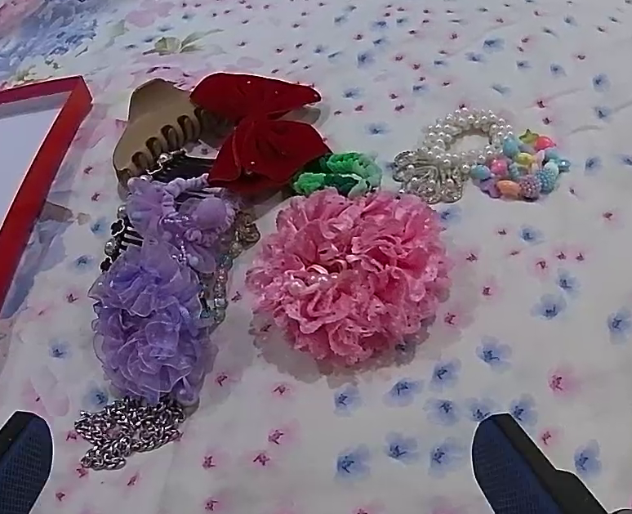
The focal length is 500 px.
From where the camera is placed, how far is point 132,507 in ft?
0.678

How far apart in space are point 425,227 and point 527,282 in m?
0.060

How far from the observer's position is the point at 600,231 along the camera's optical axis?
9.71 inches

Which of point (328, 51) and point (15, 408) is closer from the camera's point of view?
point (15, 408)

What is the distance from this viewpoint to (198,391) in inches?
9.53

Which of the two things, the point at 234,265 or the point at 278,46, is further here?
the point at 278,46

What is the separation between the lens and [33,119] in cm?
39.5

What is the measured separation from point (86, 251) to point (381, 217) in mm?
198

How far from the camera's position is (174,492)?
20.8 centimetres

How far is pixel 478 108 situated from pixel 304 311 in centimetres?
20.0

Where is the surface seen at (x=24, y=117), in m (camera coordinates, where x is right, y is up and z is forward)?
(-0.267, 0.133, 0.399)

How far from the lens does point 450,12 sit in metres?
0.414

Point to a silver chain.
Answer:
(128, 433)

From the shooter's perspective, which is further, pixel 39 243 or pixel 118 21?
pixel 118 21

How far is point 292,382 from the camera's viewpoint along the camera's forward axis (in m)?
0.232

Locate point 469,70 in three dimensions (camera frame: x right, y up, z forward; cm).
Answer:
(12.0, 14.2, 35.5)

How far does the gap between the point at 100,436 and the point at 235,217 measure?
15.0cm

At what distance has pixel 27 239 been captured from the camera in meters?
0.314
